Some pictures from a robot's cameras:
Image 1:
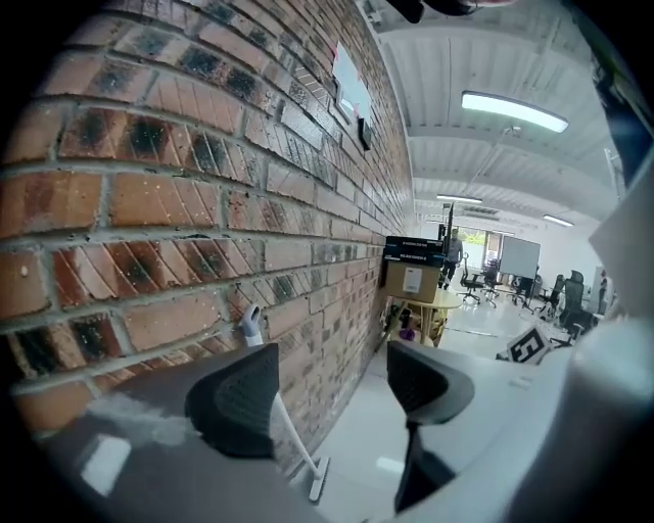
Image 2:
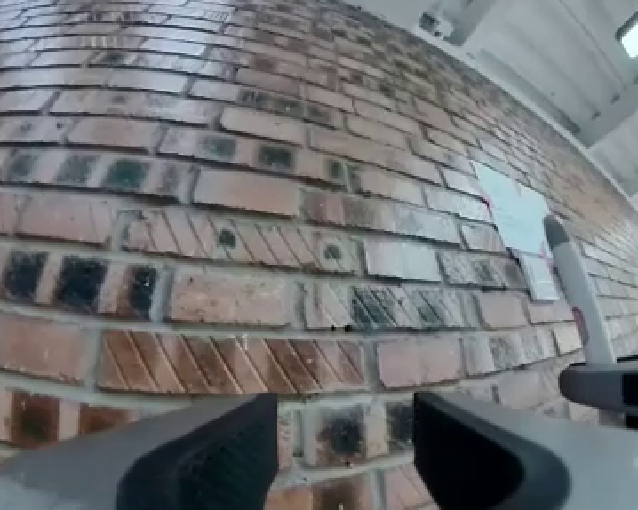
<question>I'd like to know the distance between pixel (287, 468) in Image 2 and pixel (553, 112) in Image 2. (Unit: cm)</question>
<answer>254.4 cm.</answer>
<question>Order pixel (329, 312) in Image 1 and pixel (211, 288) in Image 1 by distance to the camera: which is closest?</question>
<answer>Pixel (211, 288) in Image 1.</answer>
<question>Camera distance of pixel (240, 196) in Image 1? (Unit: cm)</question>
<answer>16.6 cm.</answer>
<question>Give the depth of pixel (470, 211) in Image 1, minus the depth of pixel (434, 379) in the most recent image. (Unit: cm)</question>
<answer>370.2 cm.</answer>
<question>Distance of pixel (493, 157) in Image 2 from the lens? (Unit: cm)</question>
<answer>55.5 cm.</answer>
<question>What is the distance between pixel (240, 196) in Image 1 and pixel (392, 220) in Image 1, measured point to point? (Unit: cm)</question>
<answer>113.2 cm.</answer>
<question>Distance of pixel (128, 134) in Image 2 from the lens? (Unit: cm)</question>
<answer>27.1 cm.</answer>
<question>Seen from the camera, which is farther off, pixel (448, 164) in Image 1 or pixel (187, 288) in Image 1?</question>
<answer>Pixel (448, 164) in Image 1.</answer>
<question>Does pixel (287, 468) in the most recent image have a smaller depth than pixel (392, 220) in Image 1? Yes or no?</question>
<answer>Yes.</answer>
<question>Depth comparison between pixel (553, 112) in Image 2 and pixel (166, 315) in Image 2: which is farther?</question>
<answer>Pixel (553, 112) in Image 2.</answer>
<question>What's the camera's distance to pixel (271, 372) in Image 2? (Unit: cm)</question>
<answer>21.7 cm.</answer>
